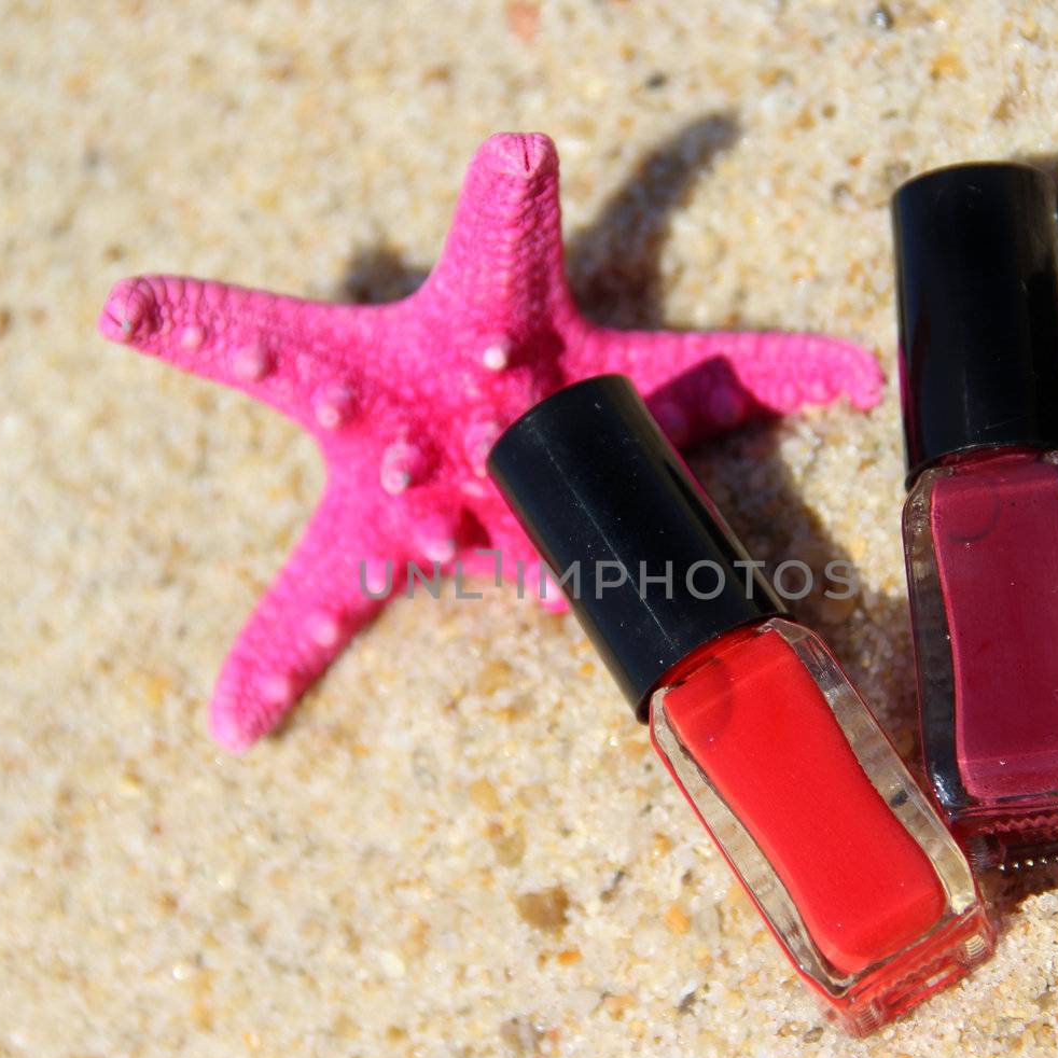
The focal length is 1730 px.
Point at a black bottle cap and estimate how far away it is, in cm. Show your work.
Position in the image: (628, 531)
Edge pixels: (545, 400), (700, 645)
Span in the image = √((700 - 545)² + (645 - 400)²) = 290 px
Physical span ≈ 2.6 cm
Distance = focal length × physical span / span in the image = 1730 × 2.6 / 290 = 15.5 cm
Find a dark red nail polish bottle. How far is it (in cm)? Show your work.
Position in the image: (1005, 526)
Edge pixels: (970, 164), (1036, 857)
Span in the image = √((1036 - 970)² + (857 - 164)²) = 696 px
Physical span ≈ 6.2 cm
Distance = focal length × physical span / span in the image = 1730 × 6.2 / 696 = 15.4 cm
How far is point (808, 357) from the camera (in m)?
0.18
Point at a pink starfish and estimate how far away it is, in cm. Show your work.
Position in the image: (439, 404)
Edge pixels: (224, 666), (859, 348)
Span in the image = √((859 - 224)² + (666 - 348)²) = 710 px
Physical span ≈ 7.0 cm
Distance = focal length × physical span / span in the image = 1730 × 7.0 / 710 = 17.1 cm
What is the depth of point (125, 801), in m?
0.19
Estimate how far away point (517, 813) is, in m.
0.18
